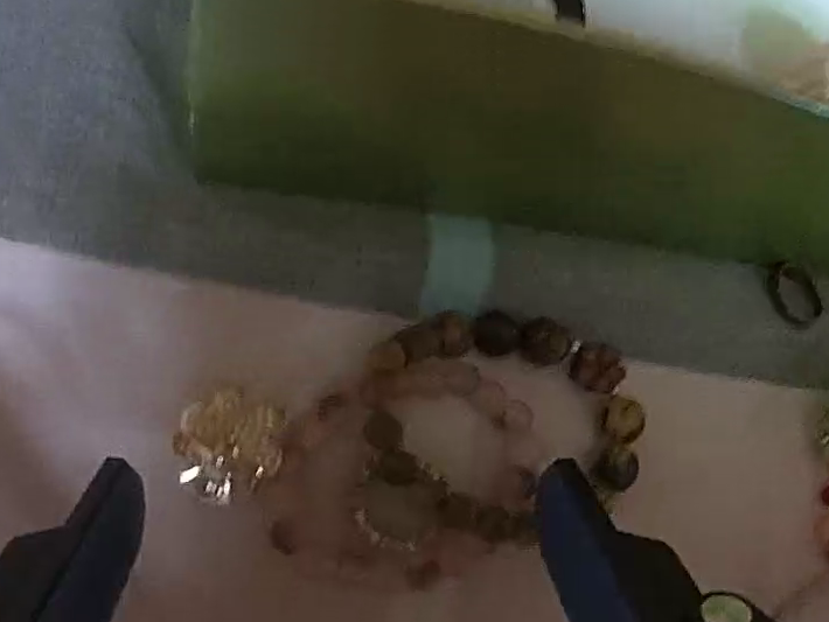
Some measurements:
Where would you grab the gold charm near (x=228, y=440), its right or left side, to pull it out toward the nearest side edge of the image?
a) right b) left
b
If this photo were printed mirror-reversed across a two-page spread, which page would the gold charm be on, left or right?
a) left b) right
b
